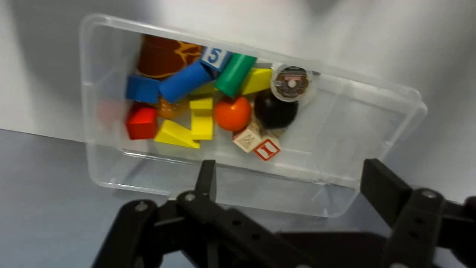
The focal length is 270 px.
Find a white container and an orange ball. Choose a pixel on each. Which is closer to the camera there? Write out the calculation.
White container: at (364, 112), depth ≈ 42.2 cm
Orange ball: at (232, 111), depth ≈ 35.8 cm
Compare the depths: 35.8 < 42.2
Closer: orange ball
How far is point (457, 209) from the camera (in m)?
0.113
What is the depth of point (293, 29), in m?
0.350
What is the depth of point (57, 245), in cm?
33.7
